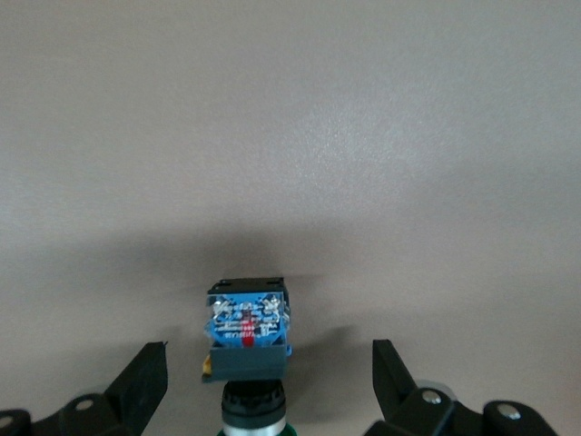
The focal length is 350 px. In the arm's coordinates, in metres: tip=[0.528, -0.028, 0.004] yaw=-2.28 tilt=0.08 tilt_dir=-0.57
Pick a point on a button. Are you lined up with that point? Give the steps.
Button: pixel (247, 341)
Where the gripper would land: (269, 347)
Error right in the picture ~ -0.008 m
Error up in the picture ~ 0.012 m
Picture right, in the arm's axes = (cos(yaw), sin(yaw)) = (cos(-2.28), sin(-2.28)) = (-0.651, -0.759)
Picture up, in the arm's axes = (-sin(yaw), cos(yaw)) = (0.759, -0.651)
Move = error right * picture right + error up * picture up = -0.008 * (-0.651, -0.759) + 0.012 * (0.759, -0.651) = (0.014, -0.002) m
New position = tip + move = (0.528, -0.028) + (0.014, -0.002) = (0.542, -0.030) m
Length of the move = sqrt(0.014**2 + (-0.002)**2) = 0.014 m
Lined up (within 0.02 m)? 0.014 < 0.02, so yes
